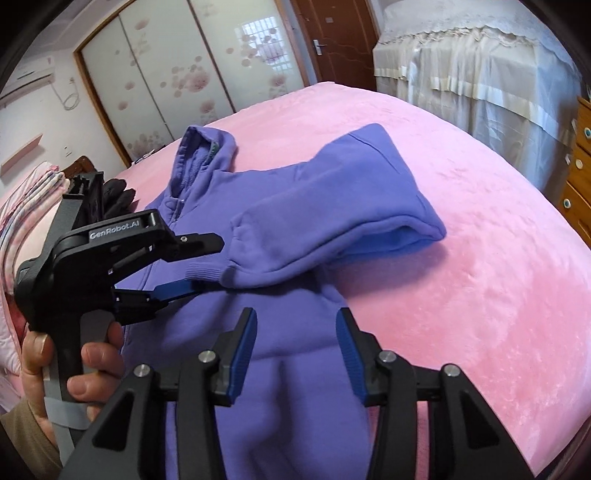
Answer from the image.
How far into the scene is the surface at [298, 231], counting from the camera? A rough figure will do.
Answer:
176 millimetres
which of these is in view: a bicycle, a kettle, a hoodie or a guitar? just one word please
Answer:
hoodie
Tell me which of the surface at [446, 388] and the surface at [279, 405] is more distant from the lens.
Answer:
the surface at [279, 405]
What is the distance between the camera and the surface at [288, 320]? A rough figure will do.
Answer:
163 millimetres
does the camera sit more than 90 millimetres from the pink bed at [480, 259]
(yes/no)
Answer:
yes
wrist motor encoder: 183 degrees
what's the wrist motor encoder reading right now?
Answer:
it reads 183 degrees
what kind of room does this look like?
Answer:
it looks like a bedroom.
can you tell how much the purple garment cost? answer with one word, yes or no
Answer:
no
